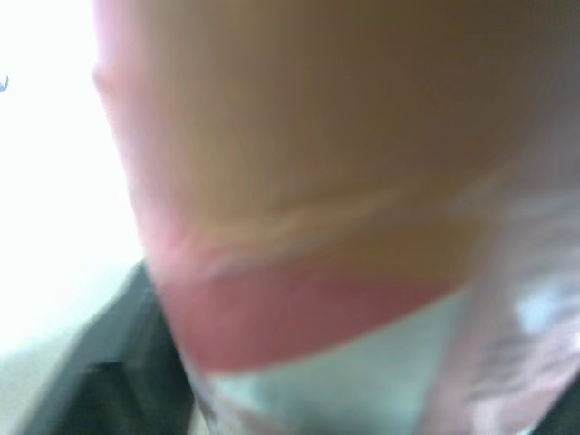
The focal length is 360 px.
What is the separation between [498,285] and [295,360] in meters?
0.040

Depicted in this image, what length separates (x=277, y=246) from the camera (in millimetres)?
88

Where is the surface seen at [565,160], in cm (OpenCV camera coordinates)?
(6.1, -1.3, 7.8)

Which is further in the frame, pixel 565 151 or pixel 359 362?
pixel 565 151

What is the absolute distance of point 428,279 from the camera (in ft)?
0.217

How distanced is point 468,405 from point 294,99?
6.9 cm

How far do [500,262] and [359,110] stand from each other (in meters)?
0.042

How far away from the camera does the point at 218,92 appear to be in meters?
0.090

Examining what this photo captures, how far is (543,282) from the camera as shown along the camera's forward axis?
0.068m

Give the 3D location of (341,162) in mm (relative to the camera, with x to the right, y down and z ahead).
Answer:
(12, -13, 82)

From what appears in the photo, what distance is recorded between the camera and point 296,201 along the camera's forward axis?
0.088m

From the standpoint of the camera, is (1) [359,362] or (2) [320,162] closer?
(1) [359,362]

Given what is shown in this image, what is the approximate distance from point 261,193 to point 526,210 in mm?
61

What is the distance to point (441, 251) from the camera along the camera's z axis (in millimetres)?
70

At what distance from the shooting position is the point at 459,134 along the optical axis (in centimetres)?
7.5

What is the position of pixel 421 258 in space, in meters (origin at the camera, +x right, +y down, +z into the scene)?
(0.026, 0.008, 0.070)

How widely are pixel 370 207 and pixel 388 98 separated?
0.024 m

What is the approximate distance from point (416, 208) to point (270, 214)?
3.6 centimetres

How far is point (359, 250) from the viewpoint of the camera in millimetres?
75

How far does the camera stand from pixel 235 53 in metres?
0.083
